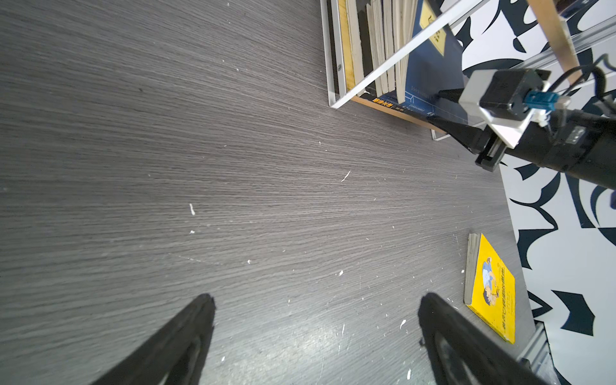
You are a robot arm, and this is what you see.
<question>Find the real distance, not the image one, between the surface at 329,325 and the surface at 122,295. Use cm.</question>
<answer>19.1 centimeters</answer>
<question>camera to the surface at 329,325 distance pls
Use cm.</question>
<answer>24.1 centimeters</answer>
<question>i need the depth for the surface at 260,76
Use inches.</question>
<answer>9.7 inches</answer>
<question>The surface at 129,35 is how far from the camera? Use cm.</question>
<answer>18.2 centimeters</answer>
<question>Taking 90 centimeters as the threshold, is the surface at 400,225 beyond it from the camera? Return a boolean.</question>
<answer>false</answer>
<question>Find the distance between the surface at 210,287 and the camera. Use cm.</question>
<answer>18.3 centimeters</answer>
